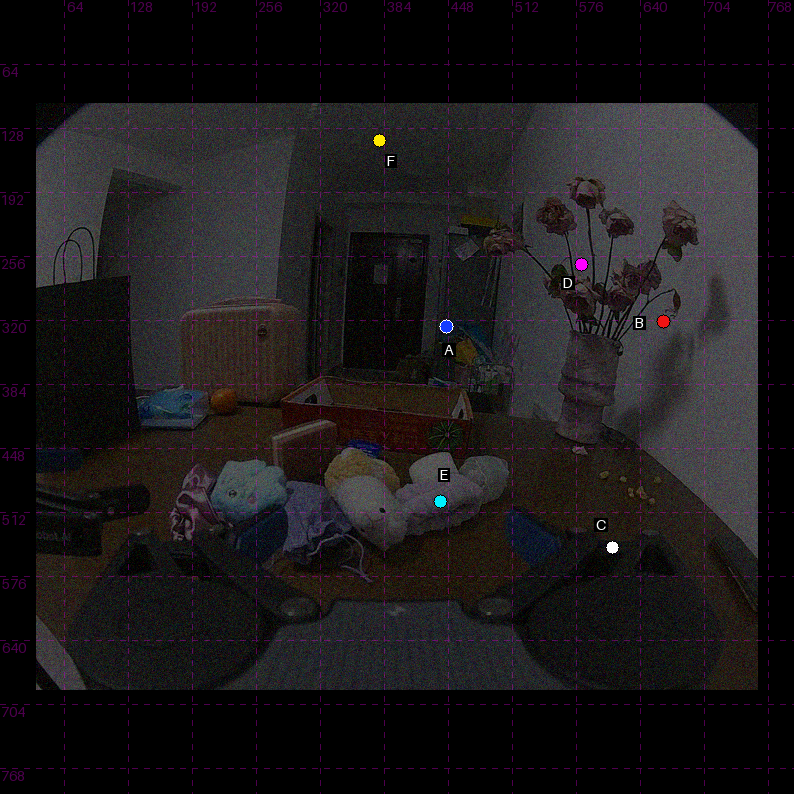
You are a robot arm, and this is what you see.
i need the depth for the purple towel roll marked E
35.4 cm
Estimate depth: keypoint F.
235.1 cm
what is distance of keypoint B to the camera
58.5 cm
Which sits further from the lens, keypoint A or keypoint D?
keypoint A
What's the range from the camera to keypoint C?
7.7 cm
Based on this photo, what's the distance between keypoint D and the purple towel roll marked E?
122.6 cm
